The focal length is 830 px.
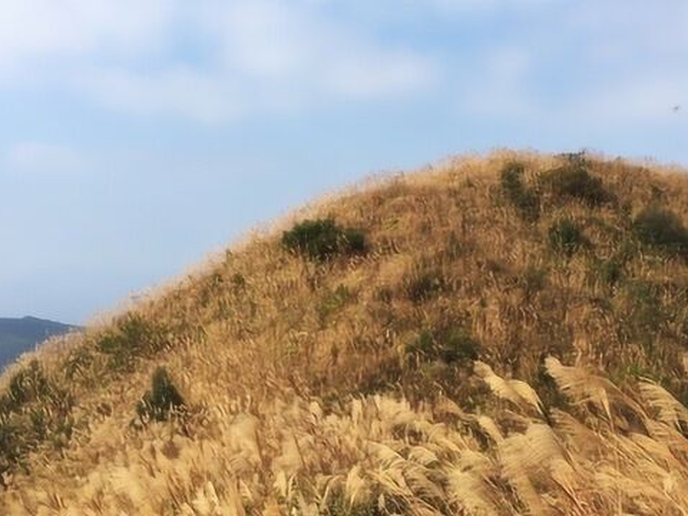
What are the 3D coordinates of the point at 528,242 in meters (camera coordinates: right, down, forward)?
(2.95, -0.24, 13.17)

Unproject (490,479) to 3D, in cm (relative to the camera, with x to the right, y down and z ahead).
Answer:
(80, 120, 447)

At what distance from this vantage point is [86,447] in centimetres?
849

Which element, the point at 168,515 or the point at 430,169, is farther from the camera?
the point at 430,169

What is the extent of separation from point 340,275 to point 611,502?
904cm

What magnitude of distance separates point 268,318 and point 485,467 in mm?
7580

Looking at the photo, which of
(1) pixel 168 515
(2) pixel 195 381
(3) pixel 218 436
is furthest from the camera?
(2) pixel 195 381

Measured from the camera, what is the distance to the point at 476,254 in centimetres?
1250

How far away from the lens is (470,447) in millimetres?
5193

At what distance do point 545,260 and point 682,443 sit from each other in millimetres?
8730

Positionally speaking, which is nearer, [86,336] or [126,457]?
[126,457]

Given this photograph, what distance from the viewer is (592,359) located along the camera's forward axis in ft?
28.4

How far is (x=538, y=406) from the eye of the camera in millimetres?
4629

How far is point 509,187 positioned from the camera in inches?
628

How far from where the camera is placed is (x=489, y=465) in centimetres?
435

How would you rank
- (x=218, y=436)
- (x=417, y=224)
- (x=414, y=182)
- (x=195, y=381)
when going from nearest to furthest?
(x=218, y=436) → (x=195, y=381) → (x=417, y=224) → (x=414, y=182)

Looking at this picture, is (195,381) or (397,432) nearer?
(397,432)

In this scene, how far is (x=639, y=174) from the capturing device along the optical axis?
18.4 m

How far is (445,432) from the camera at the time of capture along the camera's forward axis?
223 inches

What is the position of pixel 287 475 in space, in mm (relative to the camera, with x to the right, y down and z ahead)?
(-360, 1386, 5317)

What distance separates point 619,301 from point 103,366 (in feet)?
24.9

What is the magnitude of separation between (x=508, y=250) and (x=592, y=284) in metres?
1.59

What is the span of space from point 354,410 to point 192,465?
48.2 inches
